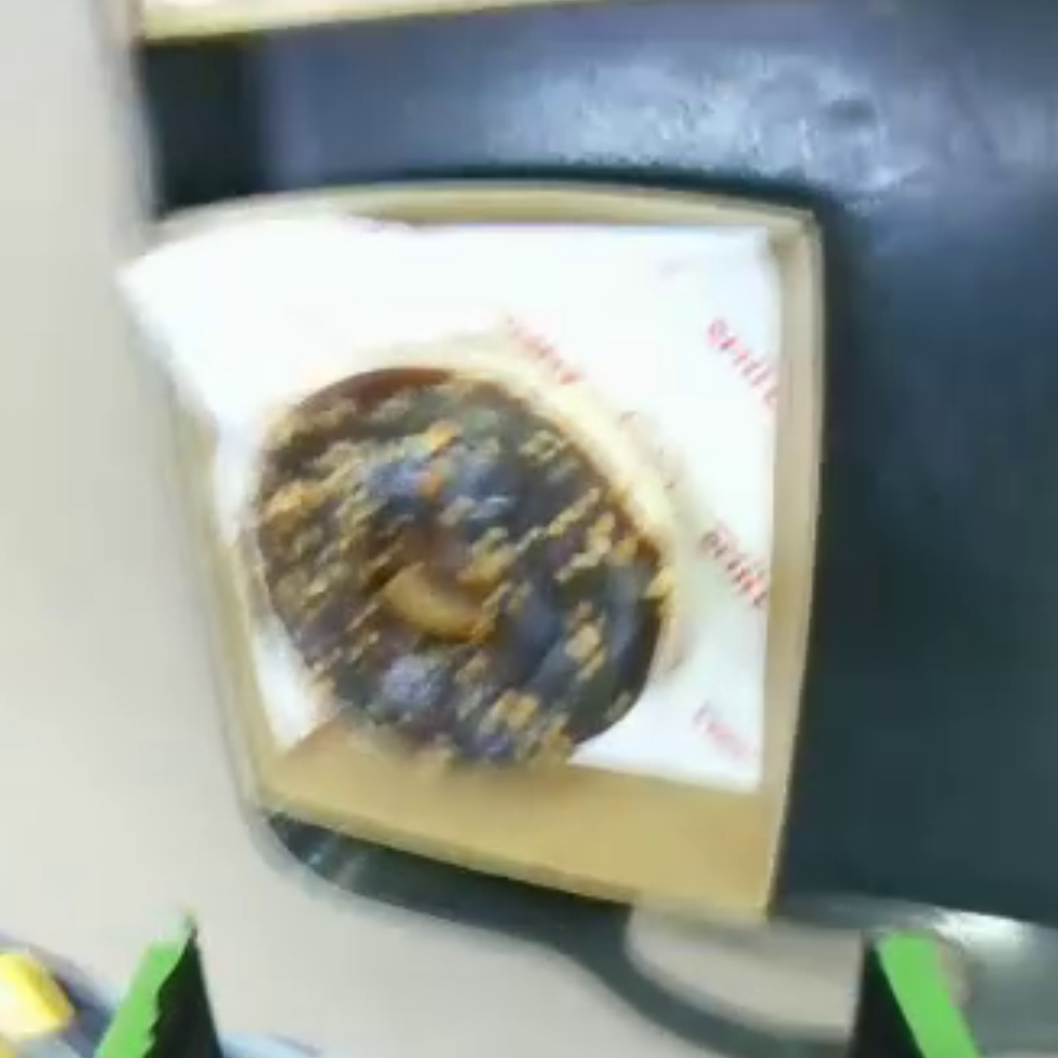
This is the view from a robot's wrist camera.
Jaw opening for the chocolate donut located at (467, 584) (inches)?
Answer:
3.5
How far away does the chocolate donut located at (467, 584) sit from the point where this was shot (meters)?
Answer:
0.229
